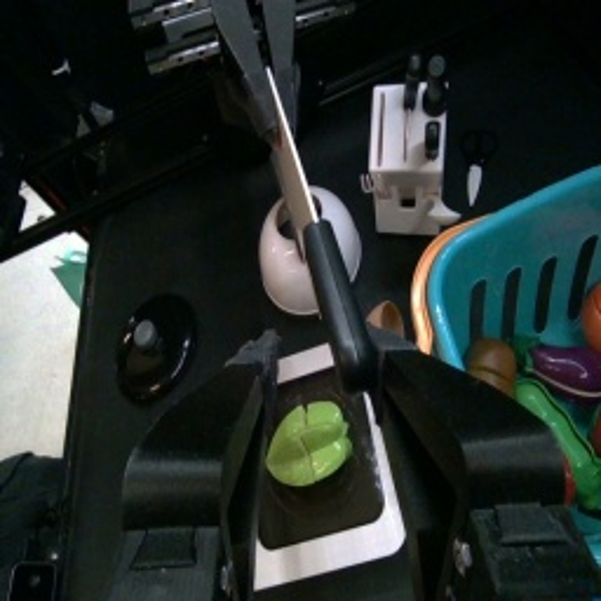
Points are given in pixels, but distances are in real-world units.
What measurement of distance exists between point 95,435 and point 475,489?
48.5 centimetres

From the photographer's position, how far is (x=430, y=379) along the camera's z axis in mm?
96

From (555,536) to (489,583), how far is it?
0.56 inches

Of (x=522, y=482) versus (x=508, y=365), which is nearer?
(x=522, y=482)

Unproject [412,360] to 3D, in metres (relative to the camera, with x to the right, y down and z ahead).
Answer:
(0.032, 0.013, 0.107)

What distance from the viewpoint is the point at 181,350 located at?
453 millimetres

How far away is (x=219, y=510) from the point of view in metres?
0.072

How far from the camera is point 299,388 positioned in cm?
38.1

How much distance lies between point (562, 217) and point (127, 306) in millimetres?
516

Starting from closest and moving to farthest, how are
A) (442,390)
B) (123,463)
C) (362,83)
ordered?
1. (442,390)
2. (123,463)
3. (362,83)

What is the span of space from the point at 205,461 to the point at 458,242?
0.219 meters

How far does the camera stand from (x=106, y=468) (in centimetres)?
42.6

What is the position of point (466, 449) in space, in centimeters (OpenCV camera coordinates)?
(3.3, 2.3, 7.4)

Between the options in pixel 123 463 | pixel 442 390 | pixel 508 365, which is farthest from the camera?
pixel 123 463

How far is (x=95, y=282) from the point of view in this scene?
568 mm

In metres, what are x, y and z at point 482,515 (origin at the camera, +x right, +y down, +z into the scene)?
(0.035, 0.032, 0.072)

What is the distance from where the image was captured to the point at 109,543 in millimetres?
386

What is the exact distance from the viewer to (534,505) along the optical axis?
72 mm

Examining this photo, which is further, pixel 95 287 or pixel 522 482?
pixel 95 287

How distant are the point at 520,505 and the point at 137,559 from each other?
74mm

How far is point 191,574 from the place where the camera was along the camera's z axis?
0.220 feet

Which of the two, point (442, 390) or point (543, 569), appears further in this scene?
point (442, 390)

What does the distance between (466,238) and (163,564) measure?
0.773ft
